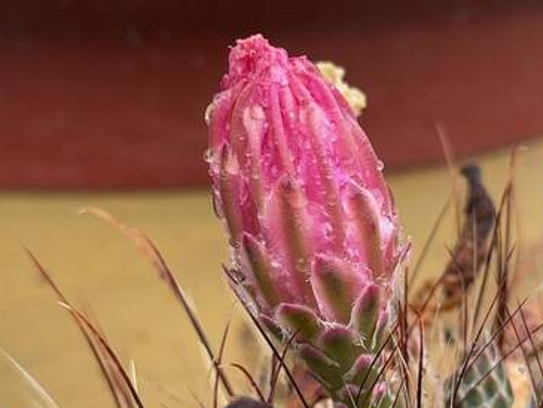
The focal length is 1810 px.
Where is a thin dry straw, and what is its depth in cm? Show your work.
Location: (168, 280)
Edge pixels: (95, 207), (234, 395)
Span in the image = sqrt((234 - 95)**2 + (395 - 207)**2) = 234 px
Actual span ~ 2.4 cm
Distance from the camera = focal length * actual span / span in the image = 1810 * 2.4 / 234 = 18.6 cm
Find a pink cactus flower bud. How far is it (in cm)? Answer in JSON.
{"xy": [308, 224], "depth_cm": 14.8}
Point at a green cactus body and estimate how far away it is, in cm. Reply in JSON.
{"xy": [484, 396], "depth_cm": 18.5}
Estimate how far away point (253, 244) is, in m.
0.149
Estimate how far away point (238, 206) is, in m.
0.149
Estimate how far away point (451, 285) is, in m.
0.205
